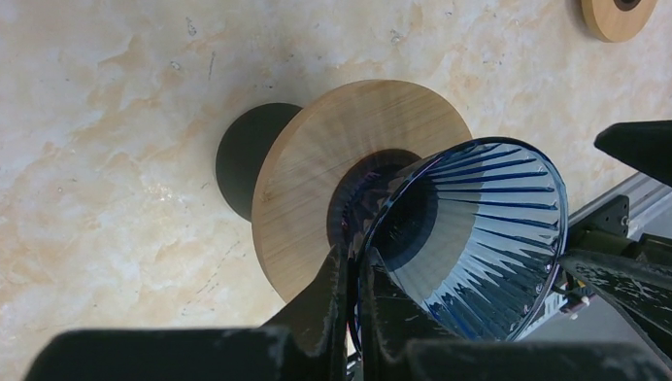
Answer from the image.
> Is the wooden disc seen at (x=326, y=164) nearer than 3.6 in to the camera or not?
no
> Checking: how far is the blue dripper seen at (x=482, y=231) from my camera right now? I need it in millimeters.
about 182 mm
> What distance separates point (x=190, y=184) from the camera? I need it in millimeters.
about 293 mm
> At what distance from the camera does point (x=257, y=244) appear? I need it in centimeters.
about 16.9 cm
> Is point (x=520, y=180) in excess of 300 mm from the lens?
no
